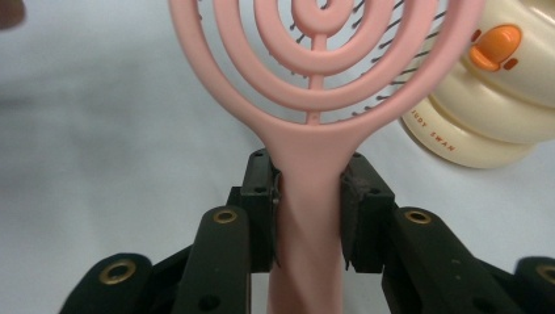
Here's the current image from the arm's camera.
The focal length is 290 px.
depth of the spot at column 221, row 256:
2.2 inches
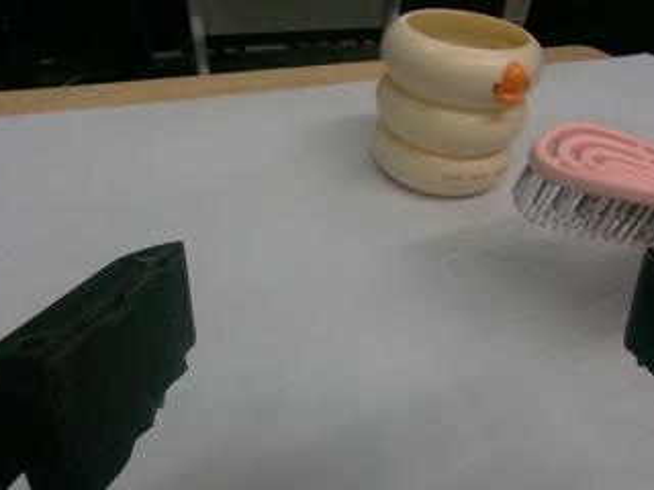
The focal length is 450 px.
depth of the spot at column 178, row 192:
11.6 inches
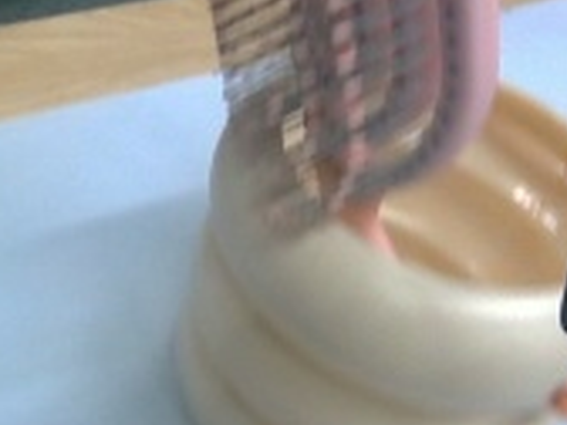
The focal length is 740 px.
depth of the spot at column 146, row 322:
9.6 inches
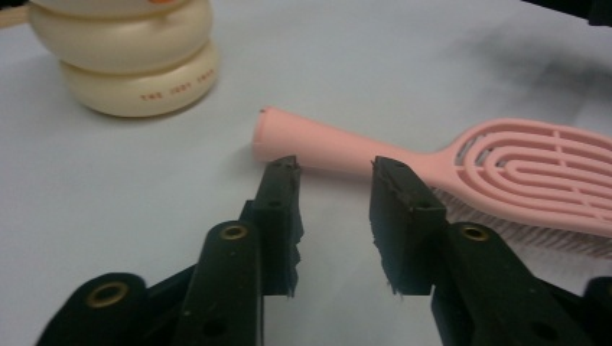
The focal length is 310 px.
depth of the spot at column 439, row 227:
3.0 inches
